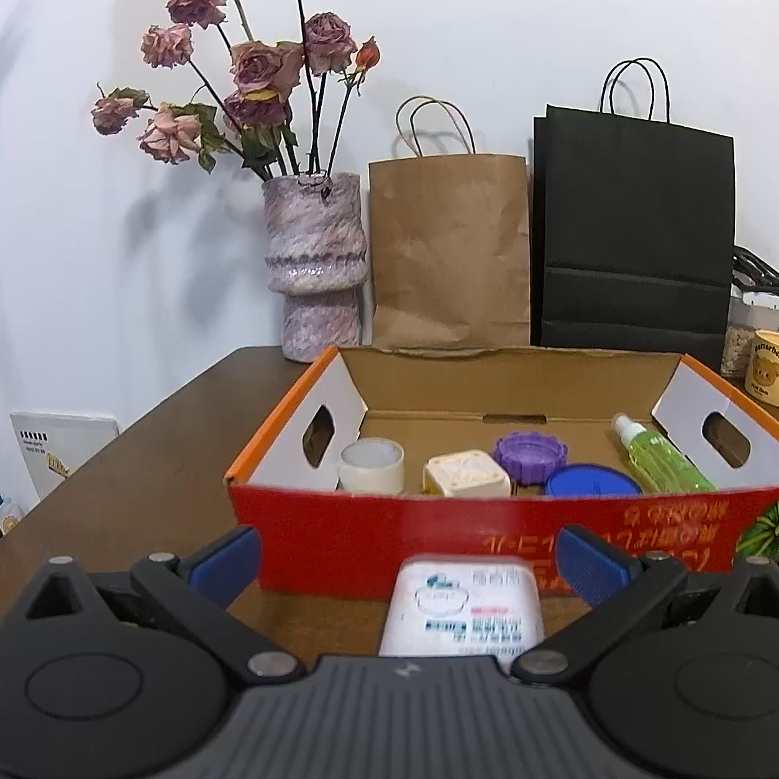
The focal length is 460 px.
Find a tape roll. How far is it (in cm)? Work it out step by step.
Position in the image: (371, 463)
Edge pixels: (338, 465), (404, 467)
Size in pixels = √((404 - 338)² + (467 - 465)²) = 66 px
Physical size ≈ 4.4 cm
Depth = focal length × physical size / size in pixels = 460 × 4.4 / 66 = 30.7 cm
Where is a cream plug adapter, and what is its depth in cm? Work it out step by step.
Position in the image: (466, 474)
Edge pixels: (422, 474), (507, 474)
Size in pixels = 507 - 422 = 85 px
Physical size ≈ 5.2 cm
Depth = focal length × physical size / size in pixels = 460 × 5.2 / 85 = 28.1 cm
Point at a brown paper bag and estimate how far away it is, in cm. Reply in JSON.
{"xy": [451, 249], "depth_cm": 56.1}
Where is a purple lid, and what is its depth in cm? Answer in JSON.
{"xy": [530, 455], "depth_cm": 32.2}
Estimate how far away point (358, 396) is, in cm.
41.9
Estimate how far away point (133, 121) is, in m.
0.58
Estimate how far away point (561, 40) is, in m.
0.47
